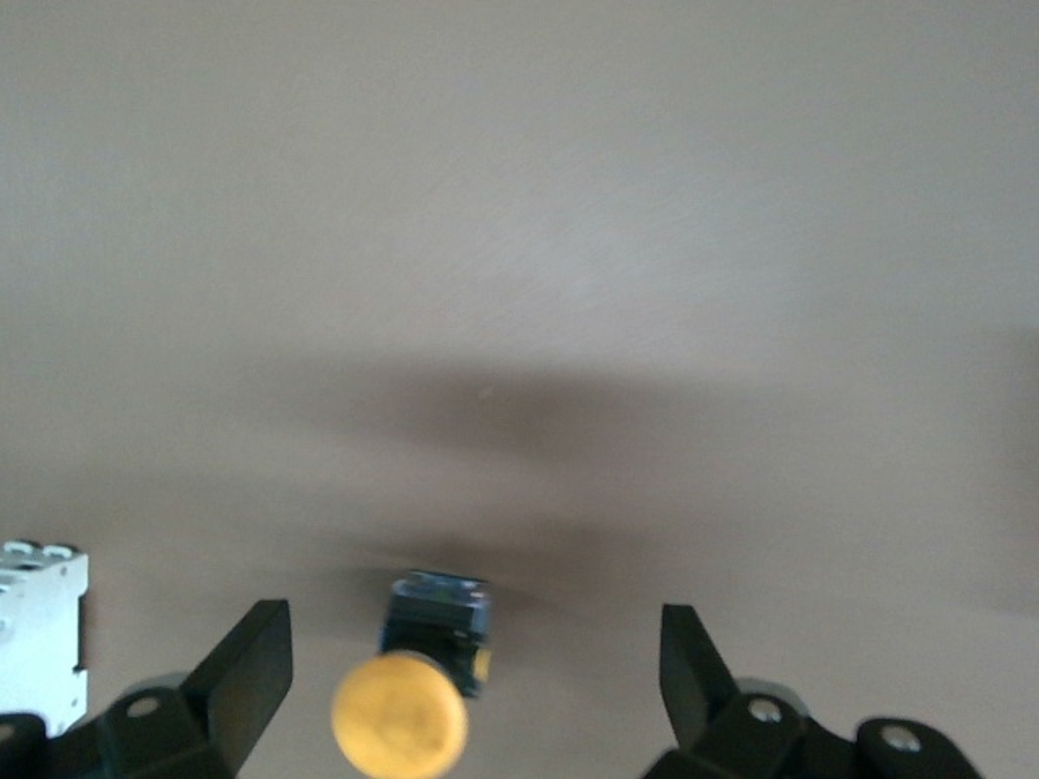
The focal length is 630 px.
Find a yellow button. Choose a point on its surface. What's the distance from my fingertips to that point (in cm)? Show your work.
Where the fingertips would meet: pixel (482, 620), depth ≈ 16.4 cm
Yellow button: pixel (398, 710), depth ≈ 17.8 cm
Forward = object depth - fingertip depth = 17.8 - 16.4 = 1.4 cm
Right of the fingertips ≈ -2.5 cm
Down from the fingertips ≈ 3.1 cm
Total distance = sqrt(forward^2 + right^2 + down^2) = sqrt(1.4^2 + (-2.5)^2 + 3.1^2) = 4.2 cm
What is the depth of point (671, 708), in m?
0.14
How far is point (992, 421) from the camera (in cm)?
24.0
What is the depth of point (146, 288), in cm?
25.4
